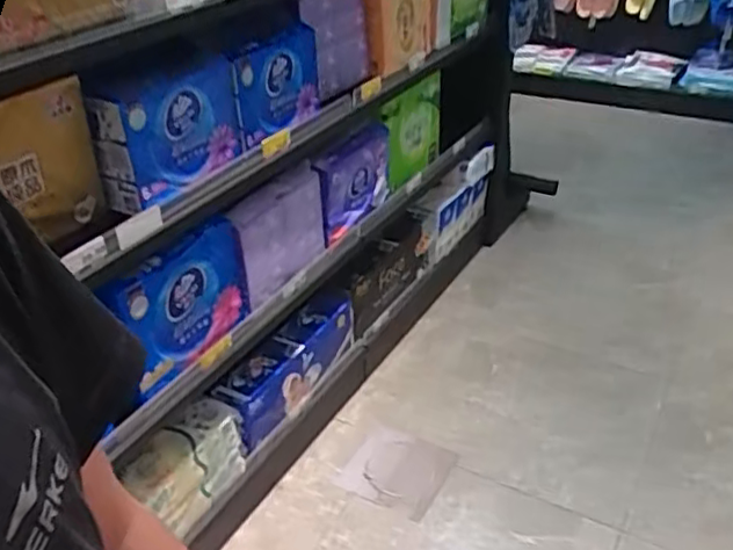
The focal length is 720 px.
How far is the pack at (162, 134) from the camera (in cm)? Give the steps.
Endpoints: (95, 151), (236, 110)
Real size ≈ 26.9 cm
Size in pixels = sqrt((236 - 95)^2 + (151 - 110)^2) = 147 px
Depth = focal length * real size / size in pixels = 720 * 26.9 / 147 = 131.8 cm
